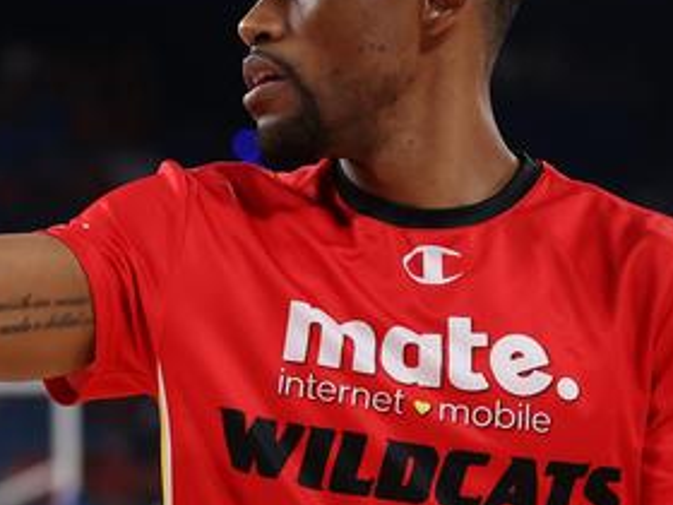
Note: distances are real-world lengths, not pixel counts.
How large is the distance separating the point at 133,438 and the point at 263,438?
28689 millimetres

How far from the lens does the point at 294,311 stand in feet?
16.4

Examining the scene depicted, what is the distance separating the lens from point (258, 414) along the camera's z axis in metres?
4.91

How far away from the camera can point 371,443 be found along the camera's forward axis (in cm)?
487

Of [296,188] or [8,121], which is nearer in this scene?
[296,188]

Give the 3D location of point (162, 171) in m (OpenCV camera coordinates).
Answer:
(-0.23, -0.11, 5.22)

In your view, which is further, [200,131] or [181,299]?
[200,131]

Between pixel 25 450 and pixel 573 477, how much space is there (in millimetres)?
28036

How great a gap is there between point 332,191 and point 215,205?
0.73 feet

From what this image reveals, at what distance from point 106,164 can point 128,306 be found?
115 feet

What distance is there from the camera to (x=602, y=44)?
40.9 m

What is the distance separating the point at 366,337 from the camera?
497 centimetres

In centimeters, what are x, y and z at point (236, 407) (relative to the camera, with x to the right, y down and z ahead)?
(-13, 20, 492)

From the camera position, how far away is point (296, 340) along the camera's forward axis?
4964 mm

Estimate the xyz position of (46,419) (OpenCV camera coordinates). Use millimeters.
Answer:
(-2467, 1424, 33130)

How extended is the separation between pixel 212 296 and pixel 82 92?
37535mm

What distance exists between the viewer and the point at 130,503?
1236 inches

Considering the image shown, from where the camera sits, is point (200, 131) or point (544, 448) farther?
point (200, 131)

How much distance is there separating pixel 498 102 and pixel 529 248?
3685cm

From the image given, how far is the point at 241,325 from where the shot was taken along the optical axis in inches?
196

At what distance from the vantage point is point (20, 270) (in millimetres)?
4754
